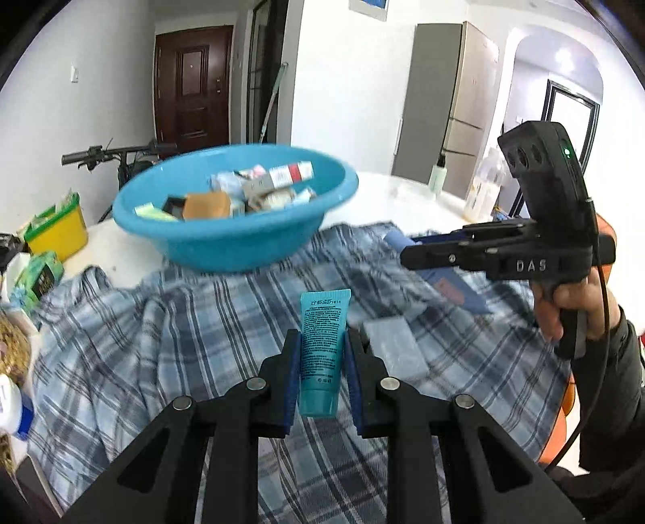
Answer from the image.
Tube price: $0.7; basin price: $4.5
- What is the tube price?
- The tube price is $0.7.
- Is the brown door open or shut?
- The brown door is shut.
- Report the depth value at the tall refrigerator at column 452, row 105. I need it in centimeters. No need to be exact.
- It's 124cm away.
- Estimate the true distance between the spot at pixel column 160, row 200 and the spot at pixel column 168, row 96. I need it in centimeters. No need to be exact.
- It's about 395cm.
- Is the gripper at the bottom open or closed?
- Closed on a tube
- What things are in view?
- Teal tube, blue basin, plaid cloth, fridge, door, bike handlebars, grippers
